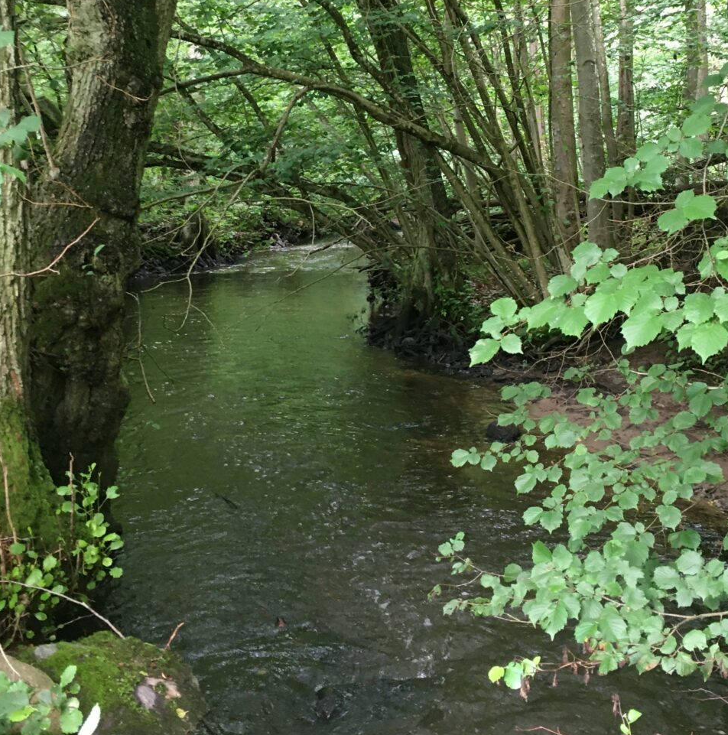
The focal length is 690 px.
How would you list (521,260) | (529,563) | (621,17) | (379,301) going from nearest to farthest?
(529,563)
(621,17)
(521,260)
(379,301)

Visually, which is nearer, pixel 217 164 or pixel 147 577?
pixel 147 577

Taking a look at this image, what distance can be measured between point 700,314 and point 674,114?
8.70 m

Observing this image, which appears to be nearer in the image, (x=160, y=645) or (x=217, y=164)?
(x=160, y=645)

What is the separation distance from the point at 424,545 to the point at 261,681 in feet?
6.10

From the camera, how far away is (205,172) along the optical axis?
7.47 m

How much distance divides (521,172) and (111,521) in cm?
714

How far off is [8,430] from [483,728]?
2.97 metres

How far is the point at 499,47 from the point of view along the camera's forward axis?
29.0ft

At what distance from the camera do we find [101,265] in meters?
4.33

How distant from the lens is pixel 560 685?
3.82m

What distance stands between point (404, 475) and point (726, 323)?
16.8 ft

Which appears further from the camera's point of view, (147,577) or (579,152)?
(579,152)

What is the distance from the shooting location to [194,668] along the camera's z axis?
4.12m

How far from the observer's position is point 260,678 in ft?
13.3

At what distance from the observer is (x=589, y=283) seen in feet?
7.45

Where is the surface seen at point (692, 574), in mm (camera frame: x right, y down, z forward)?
(1234, 779, 2589)

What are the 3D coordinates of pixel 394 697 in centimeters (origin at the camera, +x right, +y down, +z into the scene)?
(17, 183, 382)

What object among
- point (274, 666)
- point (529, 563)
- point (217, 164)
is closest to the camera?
point (274, 666)

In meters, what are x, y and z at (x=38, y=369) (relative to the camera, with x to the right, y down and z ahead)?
(-2.02, 0.01, 4.27)

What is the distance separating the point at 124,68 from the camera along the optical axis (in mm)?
4202

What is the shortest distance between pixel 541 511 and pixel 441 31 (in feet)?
22.0

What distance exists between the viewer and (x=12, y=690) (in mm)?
2534
